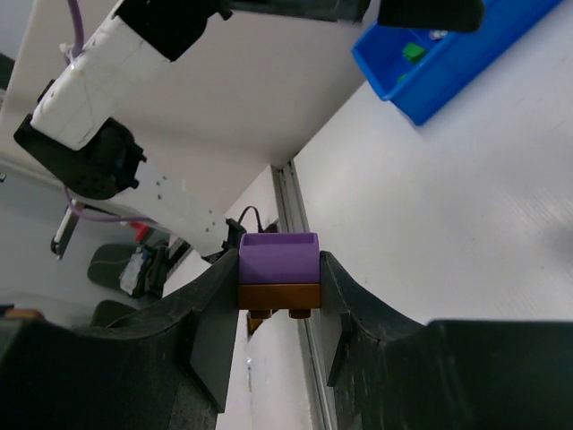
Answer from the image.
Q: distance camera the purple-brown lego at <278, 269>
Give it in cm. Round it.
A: 13cm.
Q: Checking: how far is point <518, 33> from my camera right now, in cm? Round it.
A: 46cm.
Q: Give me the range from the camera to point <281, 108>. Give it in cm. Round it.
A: 78cm.
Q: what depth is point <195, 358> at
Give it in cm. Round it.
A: 8cm.
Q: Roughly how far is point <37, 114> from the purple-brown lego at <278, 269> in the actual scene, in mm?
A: 371mm.
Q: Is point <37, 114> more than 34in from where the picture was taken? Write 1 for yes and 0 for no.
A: 0
